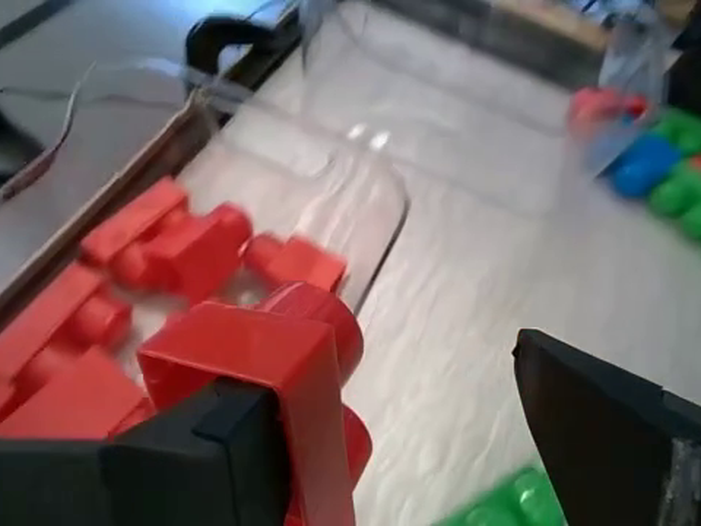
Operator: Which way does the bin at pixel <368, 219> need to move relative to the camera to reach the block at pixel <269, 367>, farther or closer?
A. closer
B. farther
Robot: A.
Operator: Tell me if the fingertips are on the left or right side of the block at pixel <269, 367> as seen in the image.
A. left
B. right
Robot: B.
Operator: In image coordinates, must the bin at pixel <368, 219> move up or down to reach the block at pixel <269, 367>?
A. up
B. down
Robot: B.
